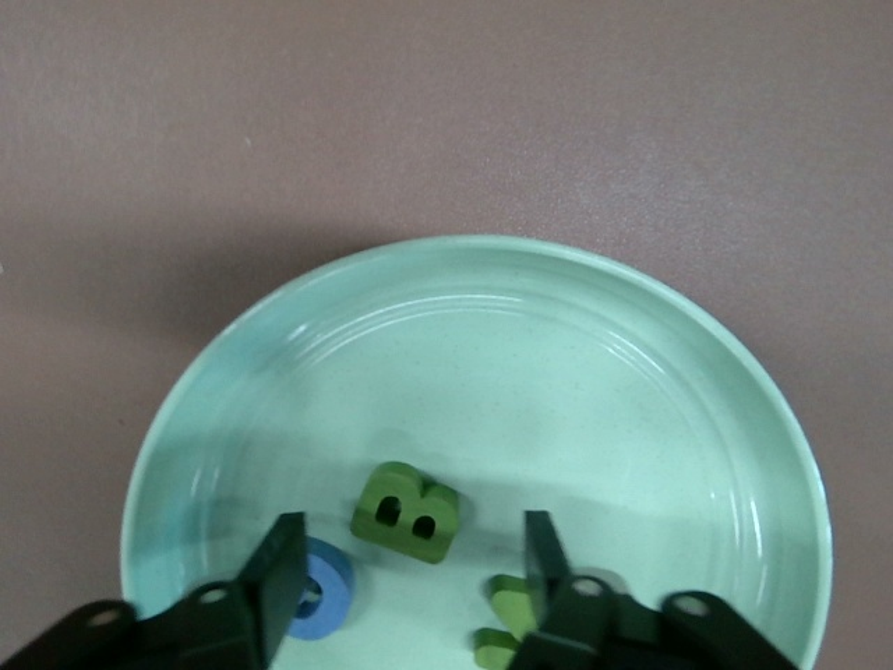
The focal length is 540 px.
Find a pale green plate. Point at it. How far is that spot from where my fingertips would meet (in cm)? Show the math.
Where the fingertips would meet: pixel (414, 533), depth ≈ 16.4 cm
Pale green plate: pixel (535, 373), depth ≈ 16.2 cm
Forward = object depth − fingertip depth = 16.2 − 16.4 = -0.2 cm
Right of the fingertips ≈ 3.6 cm
Down from the fingertips ≈ -4.9 cm
Distance = √(forward² + right² + down²) = √((-0.2)² + 3.6² + (-4.9)²) = 6.1 cm
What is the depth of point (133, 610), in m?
0.106
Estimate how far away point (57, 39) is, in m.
0.153
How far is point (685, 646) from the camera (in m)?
0.094
